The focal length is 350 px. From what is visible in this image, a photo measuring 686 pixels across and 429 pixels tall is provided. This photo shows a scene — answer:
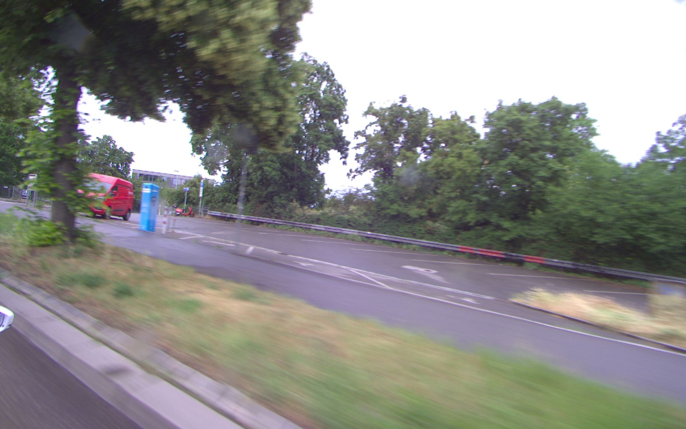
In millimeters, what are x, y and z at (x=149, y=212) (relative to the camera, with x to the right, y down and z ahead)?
(-7323, -403, 13220)

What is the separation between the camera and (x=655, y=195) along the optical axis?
15.3 meters

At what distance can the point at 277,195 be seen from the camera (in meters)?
33.1

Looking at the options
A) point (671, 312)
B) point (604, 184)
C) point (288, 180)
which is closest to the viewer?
point (671, 312)

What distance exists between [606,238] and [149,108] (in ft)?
61.0

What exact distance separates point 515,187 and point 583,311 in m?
11.3

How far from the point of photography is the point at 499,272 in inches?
646

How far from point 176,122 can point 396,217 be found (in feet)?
55.7

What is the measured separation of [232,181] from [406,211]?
1861cm

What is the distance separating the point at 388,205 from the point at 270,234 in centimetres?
810

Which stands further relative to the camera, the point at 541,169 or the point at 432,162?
the point at 432,162

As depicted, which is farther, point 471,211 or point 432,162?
point 432,162

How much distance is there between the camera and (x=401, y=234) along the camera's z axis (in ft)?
76.4

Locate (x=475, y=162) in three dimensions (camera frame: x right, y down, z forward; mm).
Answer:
(7366, -3357, 19905)

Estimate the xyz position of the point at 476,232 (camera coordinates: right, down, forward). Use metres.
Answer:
(7.78, 0.47, 20.83)

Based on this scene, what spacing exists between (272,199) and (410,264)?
17800 mm

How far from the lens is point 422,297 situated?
7.36 metres

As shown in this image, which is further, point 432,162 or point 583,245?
point 432,162

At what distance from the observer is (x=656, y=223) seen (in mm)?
15024

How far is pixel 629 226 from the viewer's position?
50.3ft

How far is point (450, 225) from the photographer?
858 inches

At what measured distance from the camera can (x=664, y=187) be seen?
15568mm

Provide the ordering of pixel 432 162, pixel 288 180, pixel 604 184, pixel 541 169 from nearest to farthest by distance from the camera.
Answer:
pixel 604 184 → pixel 541 169 → pixel 432 162 → pixel 288 180
